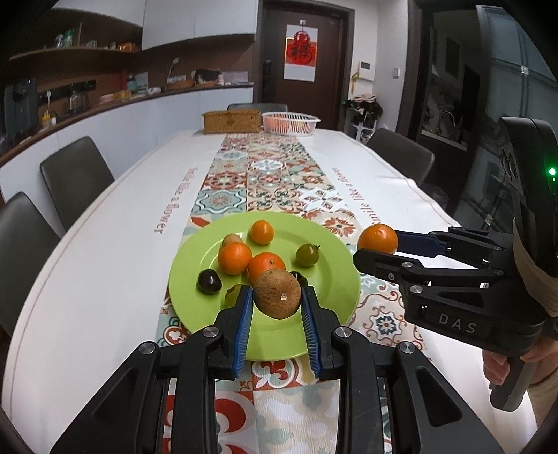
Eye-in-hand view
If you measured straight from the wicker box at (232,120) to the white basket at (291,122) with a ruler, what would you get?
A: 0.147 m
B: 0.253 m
B: 0.253 m

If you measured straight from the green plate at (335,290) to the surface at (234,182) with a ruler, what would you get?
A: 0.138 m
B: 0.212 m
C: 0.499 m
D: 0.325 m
D: 0.325 m

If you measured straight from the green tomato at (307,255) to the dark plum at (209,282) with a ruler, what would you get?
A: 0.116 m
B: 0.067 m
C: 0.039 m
A: 0.116 m

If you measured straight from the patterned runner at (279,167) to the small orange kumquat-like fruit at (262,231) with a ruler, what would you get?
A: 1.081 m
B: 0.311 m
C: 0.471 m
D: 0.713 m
B: 0.311 m

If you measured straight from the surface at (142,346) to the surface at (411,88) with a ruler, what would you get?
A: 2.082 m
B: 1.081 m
A: 2.082 m

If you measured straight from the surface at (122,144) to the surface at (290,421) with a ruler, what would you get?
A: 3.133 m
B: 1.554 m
B: 1.554 m

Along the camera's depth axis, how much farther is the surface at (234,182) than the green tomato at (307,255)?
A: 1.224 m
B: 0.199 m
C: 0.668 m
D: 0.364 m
B: 0.199 m

